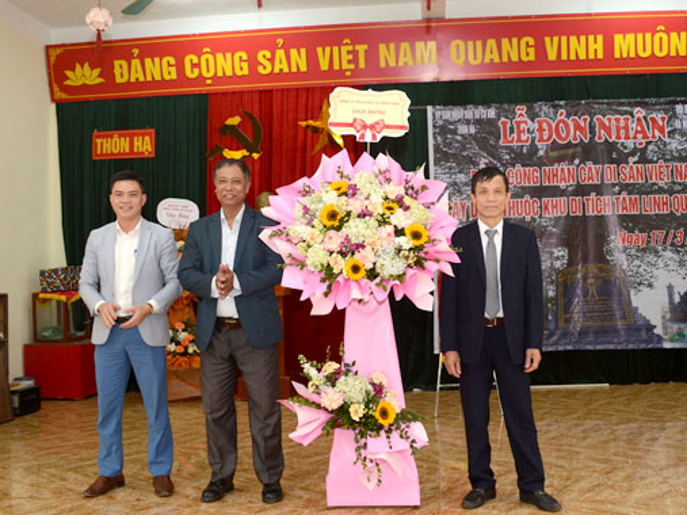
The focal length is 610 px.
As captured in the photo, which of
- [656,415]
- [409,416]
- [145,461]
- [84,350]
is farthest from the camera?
[84,350]

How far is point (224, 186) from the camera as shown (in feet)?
9.32

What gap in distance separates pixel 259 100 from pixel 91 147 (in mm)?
1762

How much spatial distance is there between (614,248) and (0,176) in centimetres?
548

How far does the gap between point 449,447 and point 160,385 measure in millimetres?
1781

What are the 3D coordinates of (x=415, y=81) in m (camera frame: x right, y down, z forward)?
(0.67, -1.63, 5.65)

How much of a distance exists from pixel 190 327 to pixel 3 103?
8.59ft

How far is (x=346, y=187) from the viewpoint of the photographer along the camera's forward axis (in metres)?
2.53

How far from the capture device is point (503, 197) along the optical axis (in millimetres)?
2724

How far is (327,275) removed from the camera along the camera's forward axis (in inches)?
96.9

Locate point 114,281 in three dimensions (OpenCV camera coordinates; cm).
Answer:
(-110, 11, 292)

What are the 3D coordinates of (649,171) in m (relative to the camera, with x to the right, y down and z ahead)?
(2.74, -0.77, 5.46)

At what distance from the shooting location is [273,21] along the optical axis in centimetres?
582

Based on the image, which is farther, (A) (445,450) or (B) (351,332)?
(A) (445,450)

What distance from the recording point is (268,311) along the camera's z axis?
2.81 meters

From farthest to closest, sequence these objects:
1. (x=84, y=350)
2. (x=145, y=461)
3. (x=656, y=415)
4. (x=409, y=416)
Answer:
(x=84, y=350), (x=656, y=415), (x=145, y=461), (x=409, y=416)

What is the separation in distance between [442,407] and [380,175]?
2.83m

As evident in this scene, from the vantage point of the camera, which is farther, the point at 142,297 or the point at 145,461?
the point at 145,461

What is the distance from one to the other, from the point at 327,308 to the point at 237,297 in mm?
446

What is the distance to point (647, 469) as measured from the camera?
3173 millimetres

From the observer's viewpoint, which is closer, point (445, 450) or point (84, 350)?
point (445, 450)

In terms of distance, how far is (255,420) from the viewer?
2.79 meters

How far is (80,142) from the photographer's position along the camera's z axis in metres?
6.07
